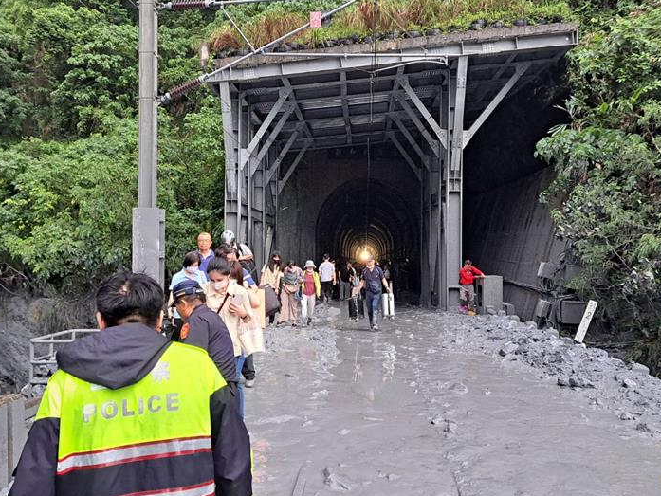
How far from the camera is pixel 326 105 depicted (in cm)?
1726

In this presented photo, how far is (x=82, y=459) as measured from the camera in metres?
1.77

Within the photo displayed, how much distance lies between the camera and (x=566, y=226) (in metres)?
10.8

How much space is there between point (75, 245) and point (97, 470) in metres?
13.7

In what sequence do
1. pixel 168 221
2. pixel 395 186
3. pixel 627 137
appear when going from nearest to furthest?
pixel 627 137 → pixel 168 221 → pixel 395 186

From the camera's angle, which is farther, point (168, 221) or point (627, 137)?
point (168, 221)

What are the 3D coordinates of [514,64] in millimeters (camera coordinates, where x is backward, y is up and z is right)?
(-14349, 4439, 4434)

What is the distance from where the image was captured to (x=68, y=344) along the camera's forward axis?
180 centimetres

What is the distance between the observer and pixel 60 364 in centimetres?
178

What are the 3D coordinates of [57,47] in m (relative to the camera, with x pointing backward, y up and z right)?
(-21.85, 7.44, -10.15)

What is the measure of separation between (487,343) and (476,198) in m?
14.3

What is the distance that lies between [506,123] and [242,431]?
1709 cm

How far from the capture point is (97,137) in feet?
57.3

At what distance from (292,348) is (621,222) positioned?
5.88 m

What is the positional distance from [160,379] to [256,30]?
1281cm

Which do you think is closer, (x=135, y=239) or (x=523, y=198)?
(x=135, y=239)

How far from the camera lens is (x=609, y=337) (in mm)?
11662

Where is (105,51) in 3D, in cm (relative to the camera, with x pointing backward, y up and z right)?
(-2104, 702, -803)

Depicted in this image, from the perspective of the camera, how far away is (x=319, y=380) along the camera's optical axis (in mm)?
7392

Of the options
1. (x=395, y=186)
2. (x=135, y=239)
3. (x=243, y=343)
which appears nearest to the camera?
(x=243, y=343)

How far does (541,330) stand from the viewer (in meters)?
10.1

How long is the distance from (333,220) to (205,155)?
1395cm
